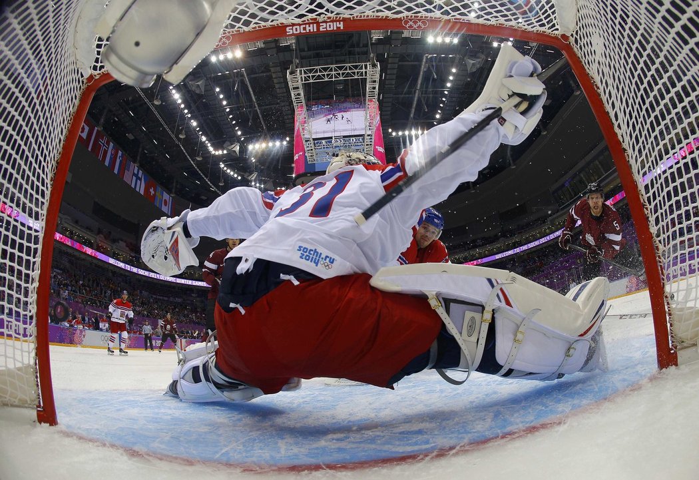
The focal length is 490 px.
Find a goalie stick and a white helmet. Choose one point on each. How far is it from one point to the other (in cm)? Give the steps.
Goalie stick: pixel (453, 146), depth ≈ 140.8 cm
White helmet: pixel (351, 160), depth ≈ 180.0 cm
Gap in the image plane ≈ 29.6 cm
Depth gap = 180.0 − 140.8 = 39.2 cm
Straight-line distance = √(gap in the image plane² + depth gap²) = √(29.6² + 39.2²) = 49.1 cm
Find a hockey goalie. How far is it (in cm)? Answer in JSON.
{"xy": [358, 279], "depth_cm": 137.0}
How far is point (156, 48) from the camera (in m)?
1.00
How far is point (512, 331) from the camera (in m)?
1.37
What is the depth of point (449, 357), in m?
1.40
